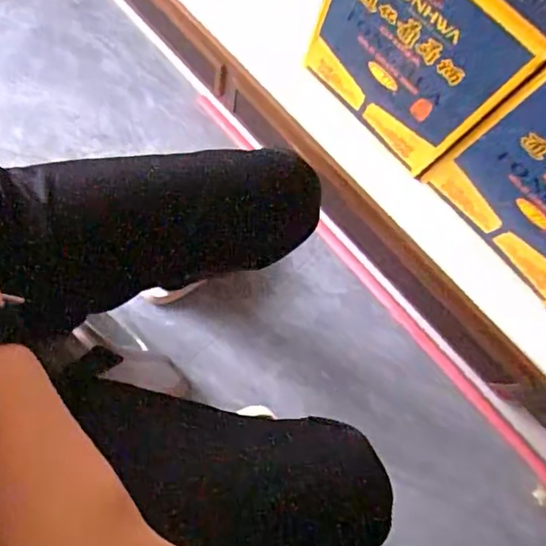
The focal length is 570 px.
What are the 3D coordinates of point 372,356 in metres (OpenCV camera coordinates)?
(0.151, 0.127, 0.960)

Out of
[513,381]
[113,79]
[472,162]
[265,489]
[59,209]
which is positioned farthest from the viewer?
[113,79]

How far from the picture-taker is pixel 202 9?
947 millimetres

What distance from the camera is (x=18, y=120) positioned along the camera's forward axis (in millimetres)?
985

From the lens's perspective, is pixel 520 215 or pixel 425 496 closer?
pixel 520 215

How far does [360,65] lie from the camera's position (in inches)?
29.33

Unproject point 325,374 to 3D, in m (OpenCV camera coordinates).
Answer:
(0.077, 0.158, 0.958)

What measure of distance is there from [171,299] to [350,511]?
49.9 centimetres

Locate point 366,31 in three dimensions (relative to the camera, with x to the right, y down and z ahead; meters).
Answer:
(0.111, -0.294, 0.690)

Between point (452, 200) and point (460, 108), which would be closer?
point (460, 108)

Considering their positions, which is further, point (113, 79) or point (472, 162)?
point (113, 79)

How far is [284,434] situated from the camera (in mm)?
550

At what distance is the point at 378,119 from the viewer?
2.618 feet

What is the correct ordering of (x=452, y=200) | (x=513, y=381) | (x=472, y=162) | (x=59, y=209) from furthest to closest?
(x=513, y=381) > (x=452, y=200) > (x=472, y=162) > (x=59, y=209)

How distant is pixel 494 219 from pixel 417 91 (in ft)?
0.66

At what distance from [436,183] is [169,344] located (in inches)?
19.25

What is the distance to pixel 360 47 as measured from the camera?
0.72 meters

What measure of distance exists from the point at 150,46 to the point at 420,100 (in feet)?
1.82

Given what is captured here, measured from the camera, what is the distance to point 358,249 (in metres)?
0.96

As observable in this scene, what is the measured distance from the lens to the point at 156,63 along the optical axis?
1.02 metres

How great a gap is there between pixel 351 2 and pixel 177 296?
52.2 cm

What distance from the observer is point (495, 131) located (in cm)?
65.8
